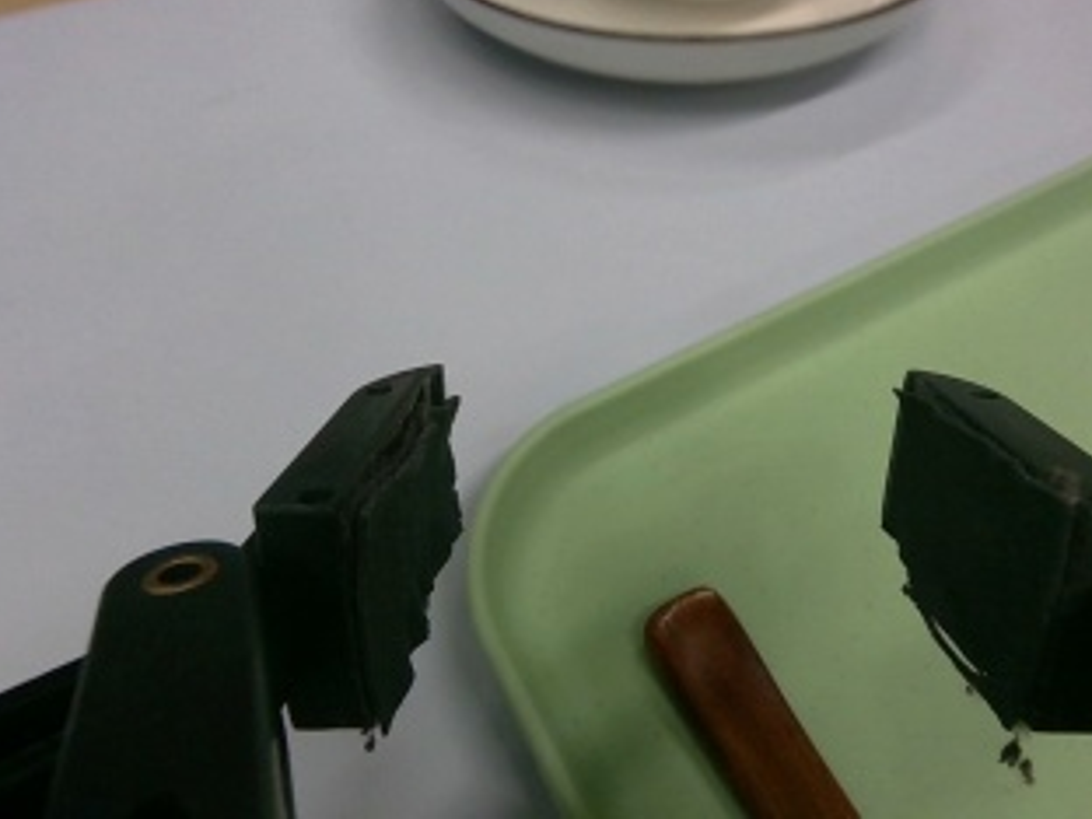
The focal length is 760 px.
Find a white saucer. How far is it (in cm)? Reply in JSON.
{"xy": [701, 50], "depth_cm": 18.7}
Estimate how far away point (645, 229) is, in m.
0.190
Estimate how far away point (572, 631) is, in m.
0.127
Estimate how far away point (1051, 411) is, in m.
0.155
